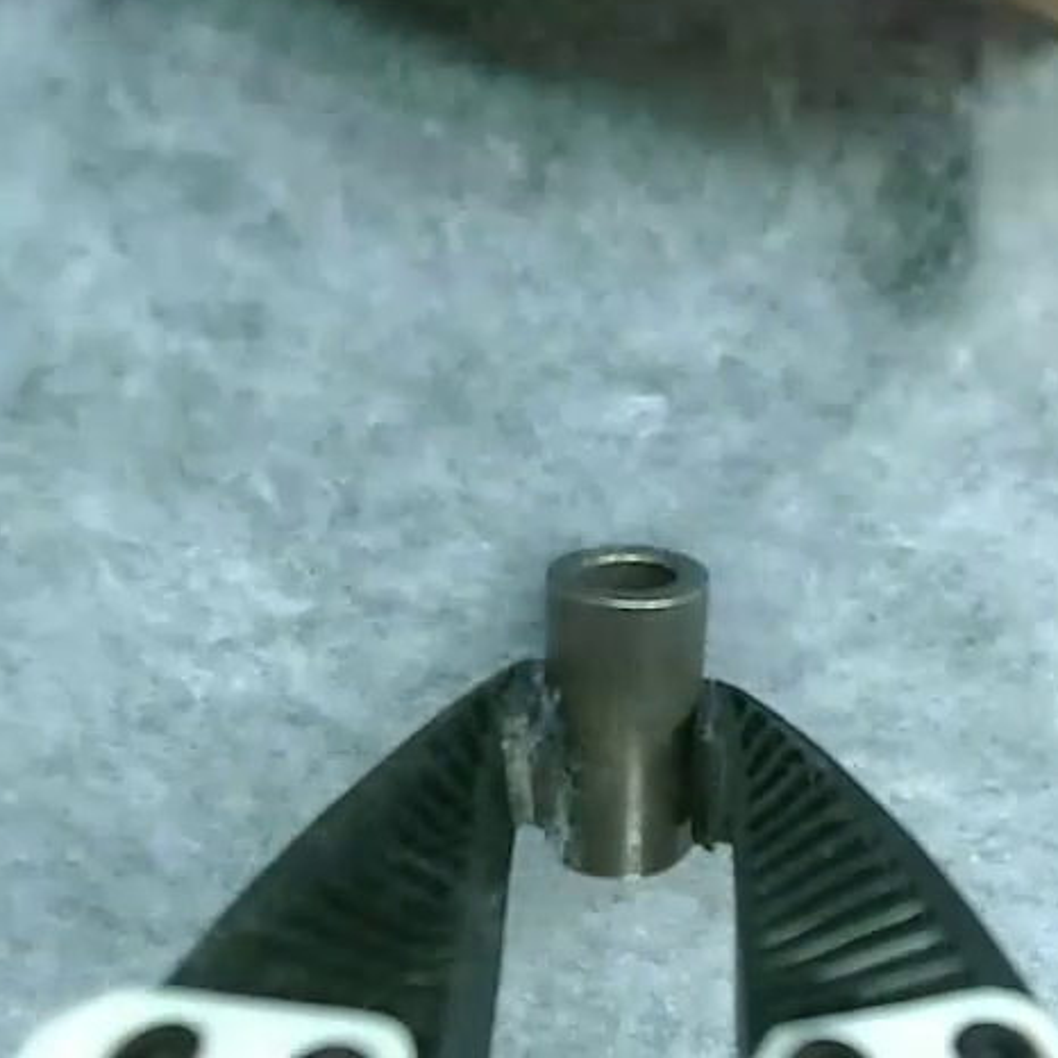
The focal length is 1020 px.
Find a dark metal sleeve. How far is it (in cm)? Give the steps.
Pixel: (625, 605)
Opposite edges: (627, 548), (627, 875)
Size in pixels = 875 − 548 = 327 px
True size ≈ 3.6 cm
Depth = focal length × true size ÷ size in pixels = 1020 × 3.6 ÷ 327 = 11.2 cm
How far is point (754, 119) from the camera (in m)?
0.104
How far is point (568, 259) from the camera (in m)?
0.109
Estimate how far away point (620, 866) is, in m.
0.114
